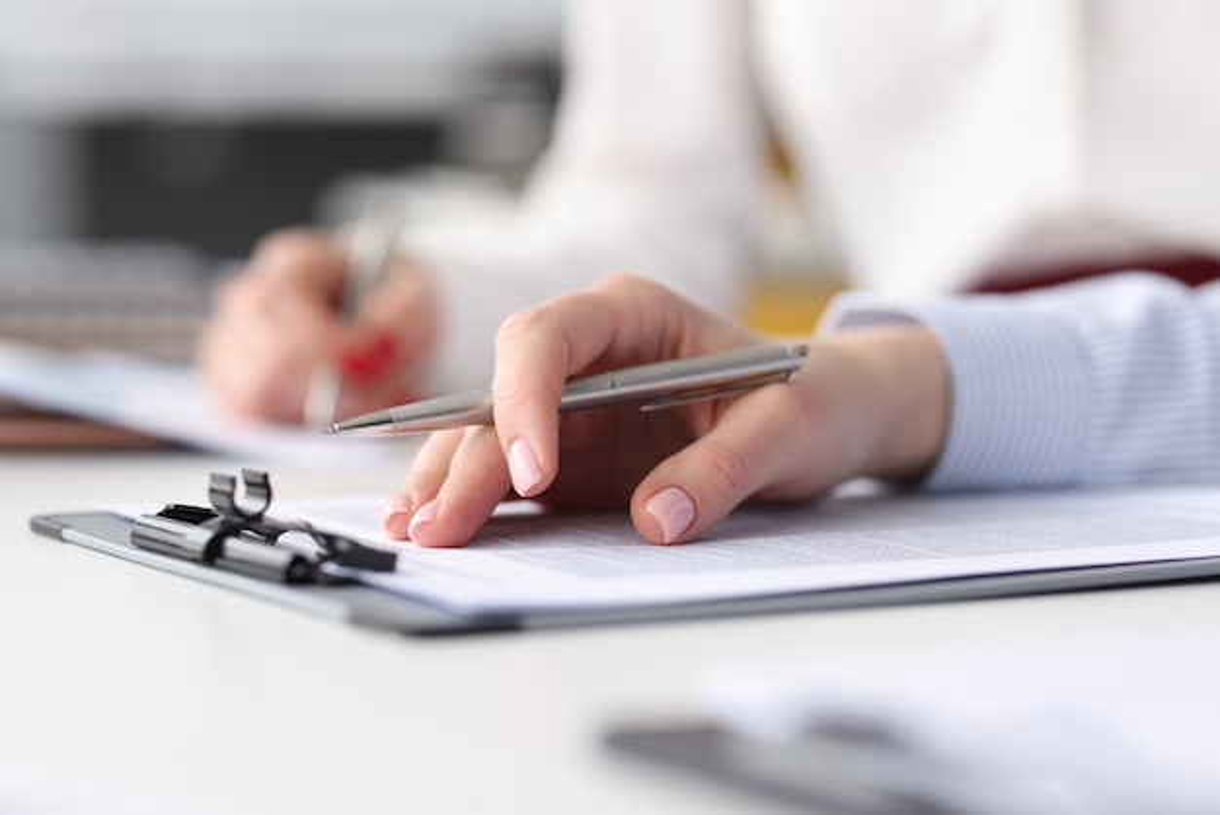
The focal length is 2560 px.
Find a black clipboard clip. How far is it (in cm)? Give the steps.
Position in the image: (252, 537)
Endpoints: (141, 515), (396, 564)
Span in the image = sqrt((396 - 141)**2 + (564 - 515)**2) = 260 px
Actual span ~ 6.3 cm
Distance from the camera = focal length * actual span / span in the image = 2560 * 6.3 / 260 = 62.0 cm
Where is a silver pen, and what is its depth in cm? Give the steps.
Position in the image: (605, 390)
Endpoints: (328, 429), (803, 359)
Span in the image = sqrt((803 - 328)**2 + (429 - 359)**2) = 480 px
Actual span ~ 12.8 cm
Distance from the camera = focal length * actual span / span in the image = 2560 * 12.8 / 480 = 68.3 cm
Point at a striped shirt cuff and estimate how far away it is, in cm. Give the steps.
Position in the image: (996, 388)
Endpoints: (846, 295), (1078, 468)
Span in the image = sqrt((1078 - 846)**2 + (468 - 295)**2) = 289 px
Actual span ~ 9.1 cm
Distance from the camera = focal length * actual span / span in the image = 2560 * 9.1 / 289 = 80.6 cm
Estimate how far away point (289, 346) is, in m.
0.982
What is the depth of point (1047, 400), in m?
0.805
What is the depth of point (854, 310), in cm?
83.4
